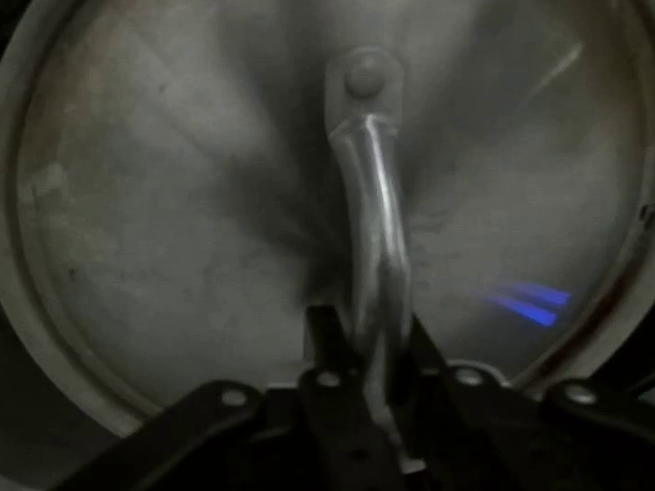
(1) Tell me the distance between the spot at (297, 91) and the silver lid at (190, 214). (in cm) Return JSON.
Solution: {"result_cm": 4.2}
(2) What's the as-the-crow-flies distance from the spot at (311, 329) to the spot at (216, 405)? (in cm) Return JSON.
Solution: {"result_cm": 4.7}
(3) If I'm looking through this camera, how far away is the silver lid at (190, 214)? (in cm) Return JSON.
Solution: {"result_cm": 17.3}
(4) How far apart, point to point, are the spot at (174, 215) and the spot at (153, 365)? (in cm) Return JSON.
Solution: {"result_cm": 4.6}
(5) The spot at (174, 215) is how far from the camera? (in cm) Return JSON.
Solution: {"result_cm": 17.2}
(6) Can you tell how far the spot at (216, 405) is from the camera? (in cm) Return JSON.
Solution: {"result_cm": 11.4}
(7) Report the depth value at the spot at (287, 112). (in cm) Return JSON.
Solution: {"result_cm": 16.3}
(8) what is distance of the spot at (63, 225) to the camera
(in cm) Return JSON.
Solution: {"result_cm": 17.1}
